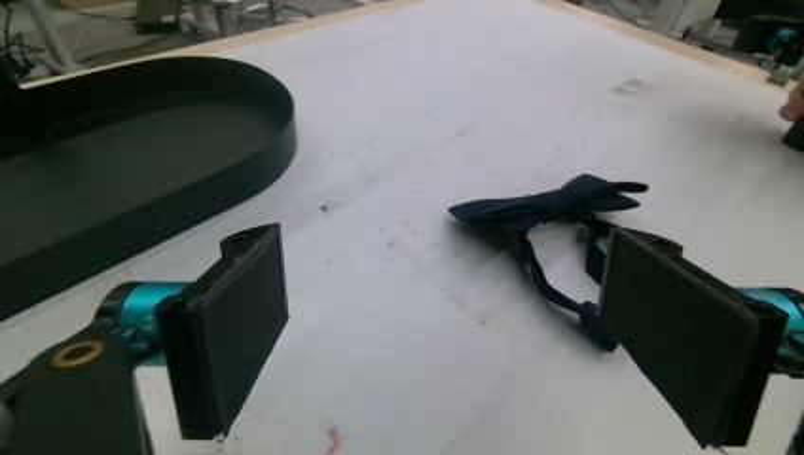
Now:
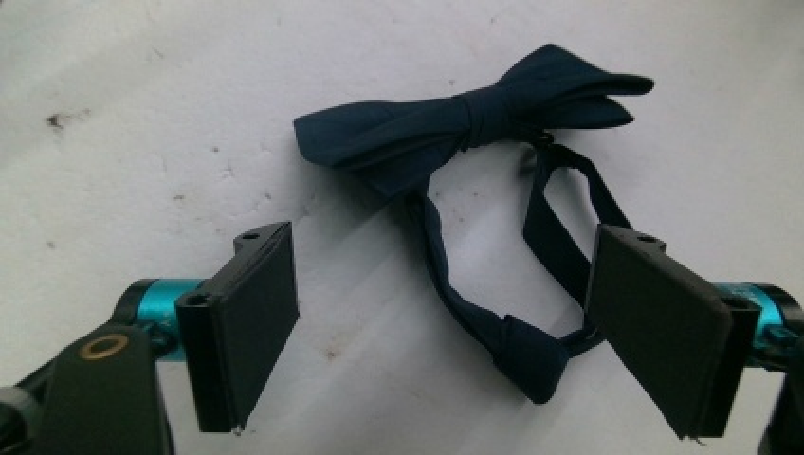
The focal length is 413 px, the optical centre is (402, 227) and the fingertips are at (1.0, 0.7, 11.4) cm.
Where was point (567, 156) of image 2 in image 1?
[605, 229]
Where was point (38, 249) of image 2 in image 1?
[323, 264]
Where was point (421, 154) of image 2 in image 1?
[524, 217]
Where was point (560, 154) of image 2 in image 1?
[602, 226]
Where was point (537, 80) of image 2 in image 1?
[581, 187]
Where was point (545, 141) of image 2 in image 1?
[590, 217]
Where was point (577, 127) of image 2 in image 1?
[608, 210]
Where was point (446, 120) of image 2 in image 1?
[535, 201]
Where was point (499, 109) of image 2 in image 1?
[562, 198]
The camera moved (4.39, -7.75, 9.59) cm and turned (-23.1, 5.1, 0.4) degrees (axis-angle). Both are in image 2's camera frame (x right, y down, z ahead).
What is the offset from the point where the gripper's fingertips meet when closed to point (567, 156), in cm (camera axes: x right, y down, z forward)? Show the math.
Match in image 1: (605, 229)
Lens distortion: small
With the camera's turn undone = (605, 229) rotated by (23.1, -5.1, -0.4) degrees = (575, 55)
Parallax in y = 55 - 156 = -101 px
Pixels from centre = 55 - 227 = -172 px
Depth = (focal length * move down - pixels from centre * move ahead) / parallax = (413 * (-7.75) - (-172) * 9.59) / (-101) = (-3200.75 - (-1649.48)) / (-101) = -1551.27 / (-101) = 15.4 cm
Right of the camera = (x - centre x) * depth / focal length = (567 - 402) * 15.4 / 413 = 6.2 cm
Down from the camera = (y - centre y) * depth / focal length = (156 - 227) * 15.4 / 413 = -2.6 cm
From the fingertips = (right, down, depth) - fingertips = (6.2, -2.6, 15.4) - (1.0, 0.7, 11.4) = (5.2, -3.3, 4.0) cm
Would closing now pinch that exact spot? no
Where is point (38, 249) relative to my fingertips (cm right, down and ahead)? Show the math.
Match in image 1: (323, 264)
Lens distortion: small
With the camera's turn undone = (323, 264) rotated by (23.1, -5.1, -0.4) degrees = (279, 93)
Parallax in x = 279 - 38 = 241 px
Pixels from centre = 279 - 402 = -123 px
Depth = (focal length * move right - pixels from centre * move ahead) / parallax = (413 * 4.39 - (-123) * 9.59) / 241 = (1813.07 - (-1179.57)) / 241 = 2992.64 / 241 = 12.4 cm
Right of the camera = (x - centre x) * depth / focal length = (38 - 402) * 12.4 / 413 = -10.9 cm
Down from the camera = (y - centre y) * depth / focal length = (249 - 227) * 12.4 / 413 = 0.7 cm
From the fingertips = (right, down, depth) - fingertips = (-10.9, 0.7, 12.4) - (1.0, 0.7, 11.4) = (-11.9, 0.0, 1.0) cm
Would closing now pinch that exact spot? no
